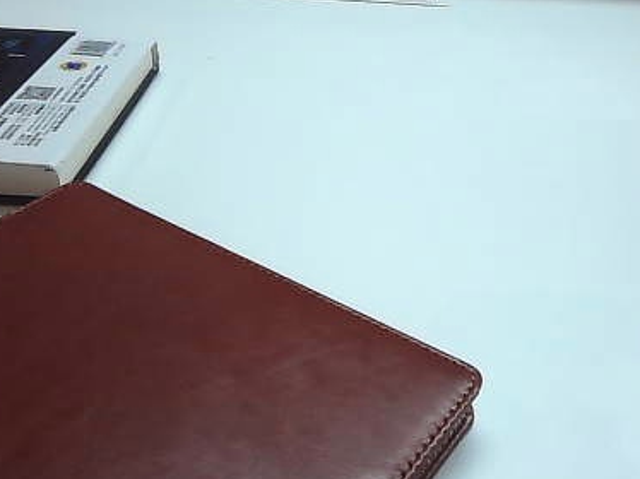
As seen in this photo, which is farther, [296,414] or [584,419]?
[584,419]

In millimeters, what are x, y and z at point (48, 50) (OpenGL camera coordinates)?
(-171, 120, -501)

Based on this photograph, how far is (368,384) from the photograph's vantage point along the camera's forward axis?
26.6cm

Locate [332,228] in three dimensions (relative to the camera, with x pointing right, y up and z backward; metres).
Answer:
(0.006, 0.006, -0.383)

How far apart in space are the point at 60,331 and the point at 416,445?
13.5 centimetres

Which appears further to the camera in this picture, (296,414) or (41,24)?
(41,24)

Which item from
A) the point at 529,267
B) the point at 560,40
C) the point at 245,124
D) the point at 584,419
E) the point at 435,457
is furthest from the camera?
the point at 560,40

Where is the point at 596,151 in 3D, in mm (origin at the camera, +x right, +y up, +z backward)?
(164, 52, -451)

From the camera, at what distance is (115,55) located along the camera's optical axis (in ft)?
1.638

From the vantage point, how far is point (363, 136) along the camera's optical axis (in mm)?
464

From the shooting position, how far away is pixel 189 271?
31.7 centimetres

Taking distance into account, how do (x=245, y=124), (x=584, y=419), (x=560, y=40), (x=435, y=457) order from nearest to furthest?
(x=435, y=457), (x=584, y=419), (x=245, y=124), (x=560, y=40)

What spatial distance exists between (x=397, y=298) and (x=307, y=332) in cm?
6.5

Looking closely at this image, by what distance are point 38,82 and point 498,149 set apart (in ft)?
0.890

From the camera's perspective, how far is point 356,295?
34.1 cm

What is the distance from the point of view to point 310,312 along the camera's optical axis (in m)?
0.296

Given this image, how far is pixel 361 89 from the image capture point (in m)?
0.518

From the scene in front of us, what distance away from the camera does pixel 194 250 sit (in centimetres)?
32.9

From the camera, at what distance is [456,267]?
0.357 metres

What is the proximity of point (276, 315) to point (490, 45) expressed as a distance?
0.372 meters

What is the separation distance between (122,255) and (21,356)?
0.062 m

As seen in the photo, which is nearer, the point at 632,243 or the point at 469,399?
the point at 469,399

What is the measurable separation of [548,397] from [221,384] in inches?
4.82
